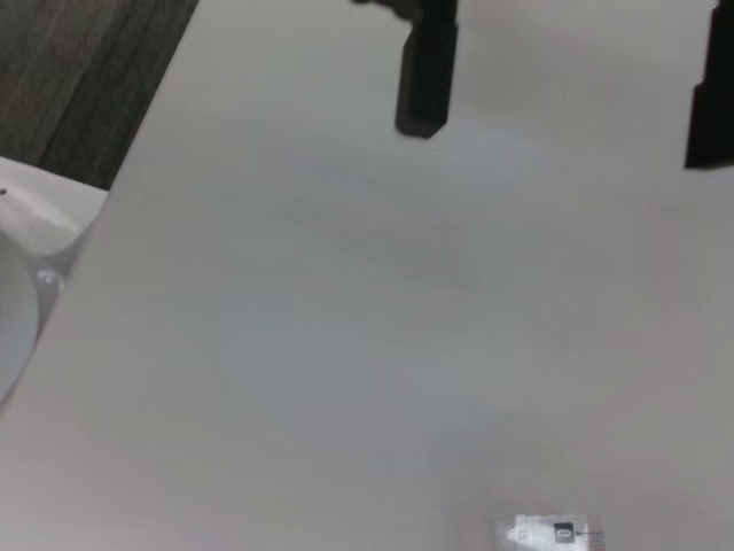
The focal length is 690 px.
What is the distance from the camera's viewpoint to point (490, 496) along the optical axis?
196 millimetres

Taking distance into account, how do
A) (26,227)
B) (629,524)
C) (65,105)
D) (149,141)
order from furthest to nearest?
1. (65,105)
2. (26,227)
3. (149,141)
4. (629,524)

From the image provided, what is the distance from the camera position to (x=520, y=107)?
0.231 meters

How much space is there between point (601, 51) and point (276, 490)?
0.177 m

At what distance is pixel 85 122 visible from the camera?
1062 mm

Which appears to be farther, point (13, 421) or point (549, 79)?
point (549, 79)

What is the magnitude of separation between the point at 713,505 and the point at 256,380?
0.135 m

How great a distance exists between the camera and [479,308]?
0.694 feet

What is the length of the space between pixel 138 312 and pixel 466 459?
0.347 feet

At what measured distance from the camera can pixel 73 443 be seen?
0.647ft

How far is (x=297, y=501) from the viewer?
195mm

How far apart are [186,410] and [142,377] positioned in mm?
16

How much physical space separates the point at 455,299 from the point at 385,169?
4.8 cm

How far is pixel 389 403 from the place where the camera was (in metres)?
0.203

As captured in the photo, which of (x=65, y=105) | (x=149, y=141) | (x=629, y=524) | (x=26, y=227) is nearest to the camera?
(x=629, y=524)

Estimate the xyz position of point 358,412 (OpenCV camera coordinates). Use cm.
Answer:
(-0.5, 3.9, 20.2)

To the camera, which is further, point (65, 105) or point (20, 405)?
point (65, 105)

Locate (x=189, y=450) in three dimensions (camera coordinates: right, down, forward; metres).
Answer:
(-0.052, 0.049, 0.197)

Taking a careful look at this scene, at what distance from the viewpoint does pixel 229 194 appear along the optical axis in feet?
0.721

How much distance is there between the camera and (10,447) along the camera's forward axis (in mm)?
197

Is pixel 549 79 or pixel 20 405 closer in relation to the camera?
pixel 20 405

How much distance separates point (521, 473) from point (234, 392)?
0.085 meters

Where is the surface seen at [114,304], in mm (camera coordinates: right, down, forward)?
(-78, 8, 209)
